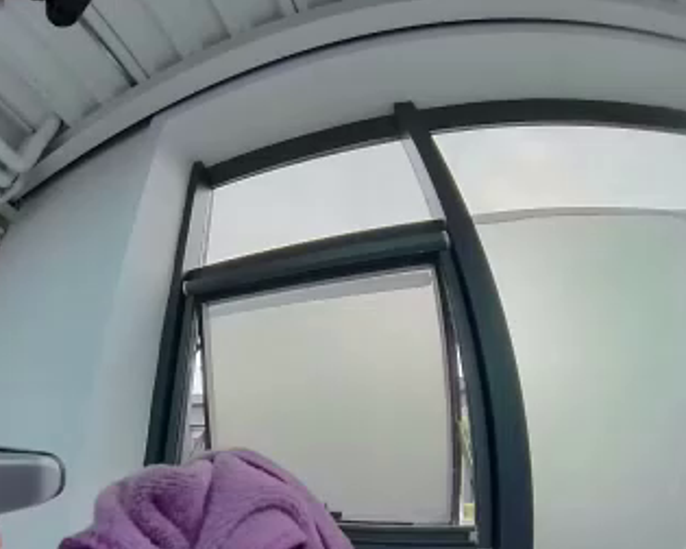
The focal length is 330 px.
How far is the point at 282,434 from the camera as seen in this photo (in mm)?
948

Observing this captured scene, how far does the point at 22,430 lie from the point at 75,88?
1682 mm

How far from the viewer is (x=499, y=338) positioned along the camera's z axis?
815mm

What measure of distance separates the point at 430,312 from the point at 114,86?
1749mm

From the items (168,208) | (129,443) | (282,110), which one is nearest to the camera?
(129,443)

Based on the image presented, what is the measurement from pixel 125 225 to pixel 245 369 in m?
0.63

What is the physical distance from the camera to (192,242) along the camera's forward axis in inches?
46.03

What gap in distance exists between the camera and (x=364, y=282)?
1096 mm

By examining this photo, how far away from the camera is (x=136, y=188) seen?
1.01m

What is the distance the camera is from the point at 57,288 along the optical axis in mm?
821

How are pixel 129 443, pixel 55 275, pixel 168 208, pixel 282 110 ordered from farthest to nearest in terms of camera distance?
pixel 282 110, pixel 168 208, pixel 55 275, pixel 129 443

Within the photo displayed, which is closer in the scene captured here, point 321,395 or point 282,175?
point 321,395

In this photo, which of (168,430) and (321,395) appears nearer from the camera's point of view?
(168,430)

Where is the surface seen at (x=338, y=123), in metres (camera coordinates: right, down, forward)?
(0.010, -0.656, 1.505)

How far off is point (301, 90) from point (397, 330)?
1.00m

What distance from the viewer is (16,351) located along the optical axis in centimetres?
70.2

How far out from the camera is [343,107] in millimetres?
1454

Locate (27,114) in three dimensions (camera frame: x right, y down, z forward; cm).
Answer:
(-154.4, -104.0, 125.0)

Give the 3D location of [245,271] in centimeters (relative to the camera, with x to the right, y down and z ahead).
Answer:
(-30.6, -1.8, 104.6)

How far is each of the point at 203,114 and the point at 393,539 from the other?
1582mm

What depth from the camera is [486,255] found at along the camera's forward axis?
0.96 meters

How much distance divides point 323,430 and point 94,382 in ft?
2.24

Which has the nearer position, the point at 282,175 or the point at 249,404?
the point at 249,404
